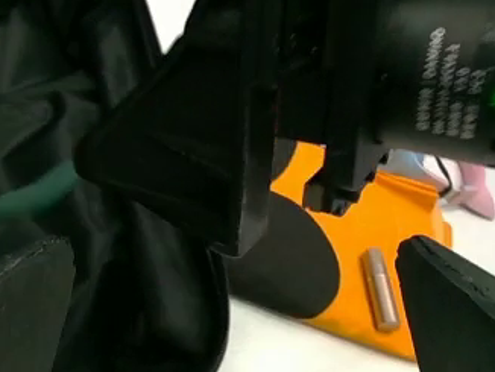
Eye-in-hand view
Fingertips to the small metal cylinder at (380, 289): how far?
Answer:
Close to 40.7 cm.
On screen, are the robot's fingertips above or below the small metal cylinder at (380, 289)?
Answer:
The robot's fingertips appear above the small metal cylinder at (380, 289) in the frame.
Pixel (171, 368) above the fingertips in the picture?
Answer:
No.
